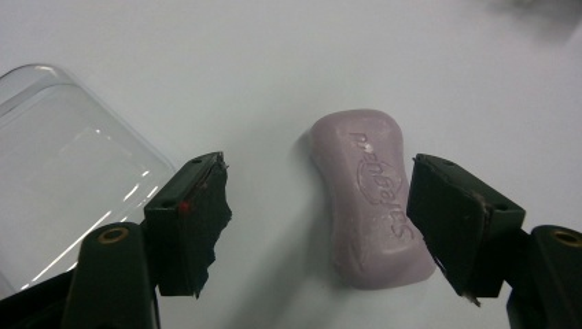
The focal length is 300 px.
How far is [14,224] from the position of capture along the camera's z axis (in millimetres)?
159

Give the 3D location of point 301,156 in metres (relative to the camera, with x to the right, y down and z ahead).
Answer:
(0.006, -0.005, 0.180)

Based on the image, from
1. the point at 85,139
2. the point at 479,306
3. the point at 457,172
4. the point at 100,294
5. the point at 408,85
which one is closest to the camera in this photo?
the point at 100,294

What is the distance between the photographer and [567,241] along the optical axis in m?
0.064

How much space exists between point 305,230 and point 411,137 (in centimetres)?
8.9

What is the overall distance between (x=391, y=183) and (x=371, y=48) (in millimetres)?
116

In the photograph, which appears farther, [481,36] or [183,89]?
[481,36]

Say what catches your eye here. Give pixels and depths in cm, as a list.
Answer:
- soap (371, 199): 14.0 cm

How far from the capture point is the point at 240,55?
0.208 meters

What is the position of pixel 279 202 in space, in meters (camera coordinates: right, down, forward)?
(-0.007, 0.021, 0.169)

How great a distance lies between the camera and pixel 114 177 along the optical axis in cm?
17.1

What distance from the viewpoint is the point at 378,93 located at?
19.9 centimetres

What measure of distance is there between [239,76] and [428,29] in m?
0.147

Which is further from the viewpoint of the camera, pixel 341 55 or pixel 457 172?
pixel 341 55

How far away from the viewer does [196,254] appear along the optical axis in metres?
0.077

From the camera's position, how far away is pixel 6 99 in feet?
0.617

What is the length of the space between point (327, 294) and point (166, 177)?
0.360 ft

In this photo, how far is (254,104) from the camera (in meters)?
0.193
